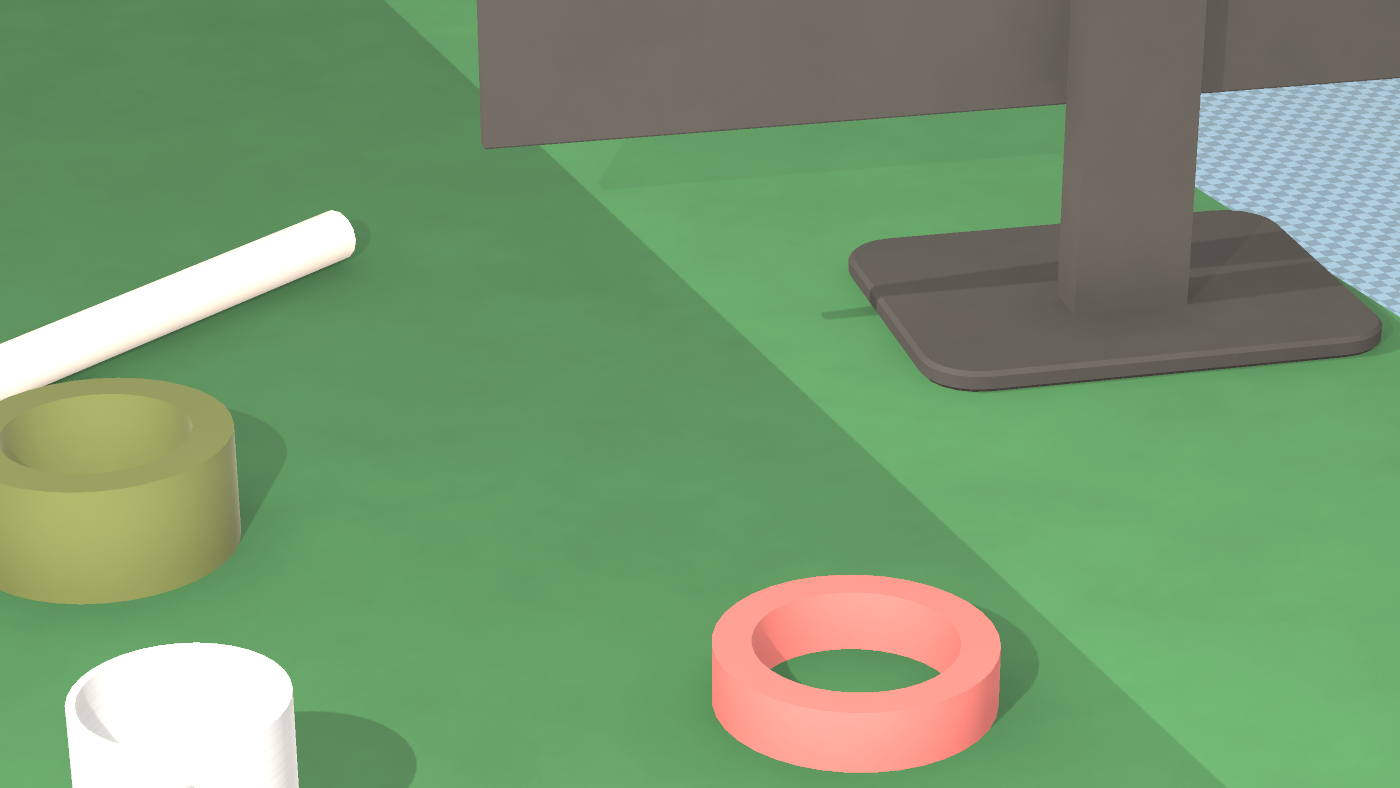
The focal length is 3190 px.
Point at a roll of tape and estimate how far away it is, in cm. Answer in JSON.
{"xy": [848, 717], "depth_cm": 110.9}
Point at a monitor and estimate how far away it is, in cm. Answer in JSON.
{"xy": [982, 59], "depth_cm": 143.8}
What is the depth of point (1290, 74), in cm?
147.6
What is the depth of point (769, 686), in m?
1.125
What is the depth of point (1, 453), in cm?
124.7
